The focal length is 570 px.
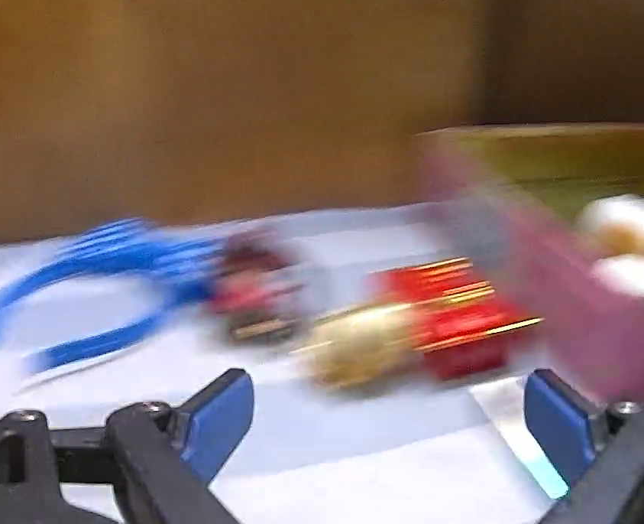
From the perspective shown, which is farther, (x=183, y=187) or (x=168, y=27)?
(x=183, y=187)

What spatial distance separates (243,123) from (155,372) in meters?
0.27

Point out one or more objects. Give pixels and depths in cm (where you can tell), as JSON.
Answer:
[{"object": "blue cable", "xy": [122, 254]}, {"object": "gold figurine", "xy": [358, 346], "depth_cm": 28.7}, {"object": "red box", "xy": [460, 320], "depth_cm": 29.6}]

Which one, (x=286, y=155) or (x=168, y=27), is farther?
(x=286, y=155)

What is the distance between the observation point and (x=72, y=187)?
465 mm

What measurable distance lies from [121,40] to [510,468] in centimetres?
41.6

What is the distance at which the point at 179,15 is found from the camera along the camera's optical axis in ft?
1.41

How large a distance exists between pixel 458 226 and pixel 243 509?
28.7 cm

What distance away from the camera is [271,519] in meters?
0.21

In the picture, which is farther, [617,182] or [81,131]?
[617,182]

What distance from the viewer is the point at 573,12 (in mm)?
510

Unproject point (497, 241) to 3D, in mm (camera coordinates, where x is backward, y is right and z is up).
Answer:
(-369, 118, 14)

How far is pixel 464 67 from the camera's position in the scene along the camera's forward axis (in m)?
0.53

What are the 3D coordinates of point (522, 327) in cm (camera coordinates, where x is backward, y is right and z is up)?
(-30.0, 11.1, -3.7)

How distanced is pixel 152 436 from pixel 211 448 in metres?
0.02

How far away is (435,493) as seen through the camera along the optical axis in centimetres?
22.3

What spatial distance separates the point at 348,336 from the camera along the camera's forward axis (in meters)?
0.29

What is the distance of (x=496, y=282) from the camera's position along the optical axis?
1.231 feet
